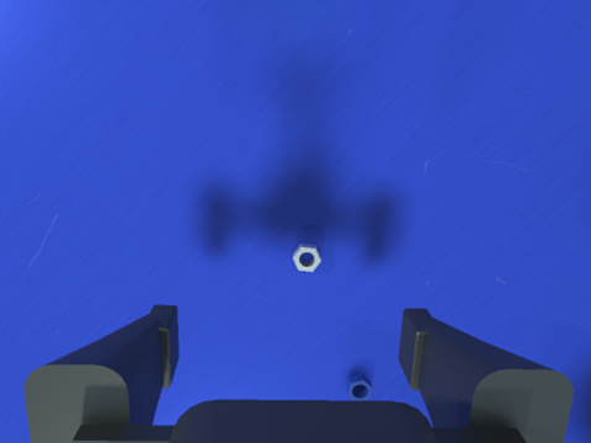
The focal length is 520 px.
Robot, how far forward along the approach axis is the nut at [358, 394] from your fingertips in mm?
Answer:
43
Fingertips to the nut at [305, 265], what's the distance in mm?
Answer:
46
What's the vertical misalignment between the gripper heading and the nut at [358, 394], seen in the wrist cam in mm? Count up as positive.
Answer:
-53
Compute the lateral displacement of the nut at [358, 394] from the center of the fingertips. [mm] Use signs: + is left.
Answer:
-32
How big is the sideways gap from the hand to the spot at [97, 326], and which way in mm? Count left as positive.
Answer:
79
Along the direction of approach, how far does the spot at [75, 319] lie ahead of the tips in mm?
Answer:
53
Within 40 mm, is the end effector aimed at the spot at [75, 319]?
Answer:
no
